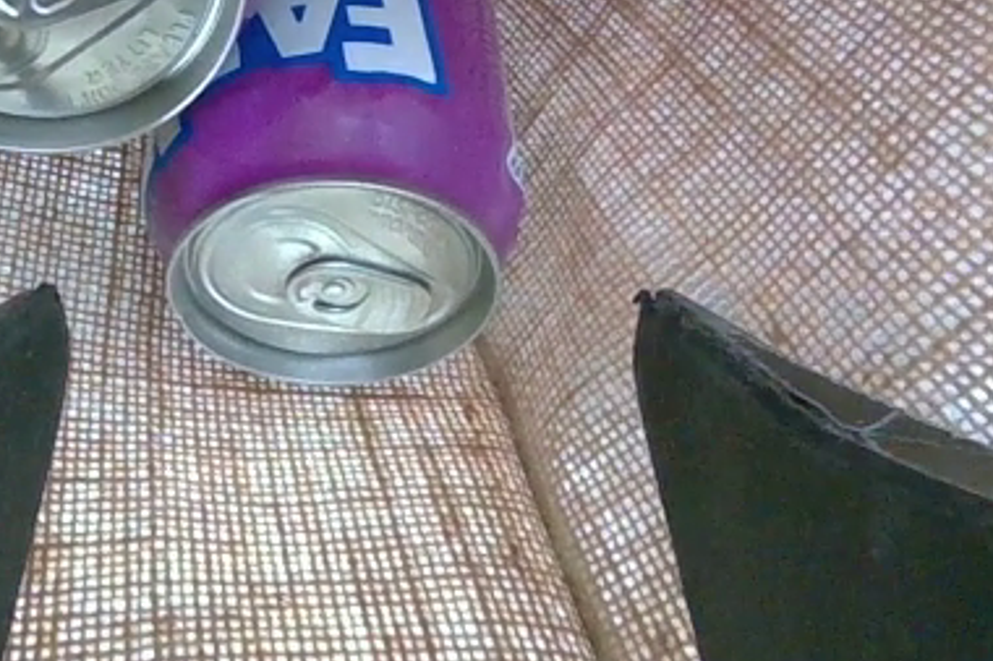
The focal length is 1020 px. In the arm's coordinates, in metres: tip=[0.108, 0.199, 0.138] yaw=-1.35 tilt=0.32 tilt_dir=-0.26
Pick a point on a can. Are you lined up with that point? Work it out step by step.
Can: at (335, 197)
Going straight down, the gripper lands at: (341, 300)
Error right in the image ≈ -0.001 m
Error up in the image ≈ 0.022 m
Image right, in the arm's axes = (cos(yaw), sin(yaw)) = (cos(-1.35), sin(-1.35)) = (0.219, -0.976)
Image up, in the arm's axes = (-sin(yaw), cos(yaw)) = (0.976, 0.219)
Move = error right × image right + error up × image up = -0.001 × (0.219, -0.976) + 0.022 × (0.976, 0.219) = (0.021, 0.006) m
New position = tip + move = (0.108, 0.199) + (0.021, 0.006) = (0.129, 0.205) m
Distance to move = √(0.021² + 0.006²) = 0.022 m
Lined up (within 0.02 m)? 0.022 ≥ 0.02, so no
